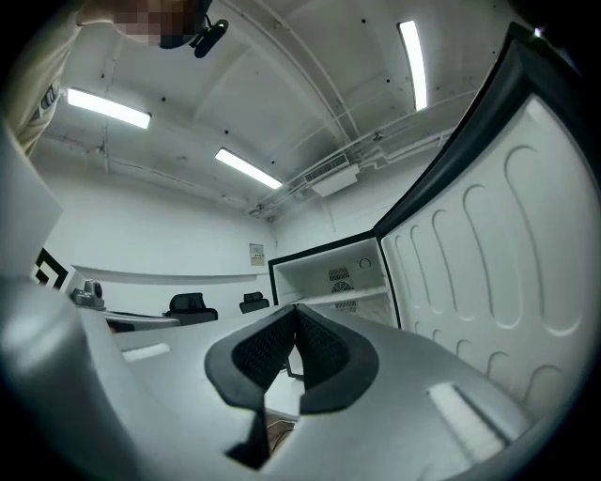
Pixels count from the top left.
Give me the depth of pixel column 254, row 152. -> 2.33m
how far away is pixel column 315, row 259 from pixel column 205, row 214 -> 3.01m
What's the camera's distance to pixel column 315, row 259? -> 0.52m
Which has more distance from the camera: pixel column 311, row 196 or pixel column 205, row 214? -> Pixel column 311, row 196
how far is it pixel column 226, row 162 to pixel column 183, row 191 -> 1.46m
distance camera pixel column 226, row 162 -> 1.73m
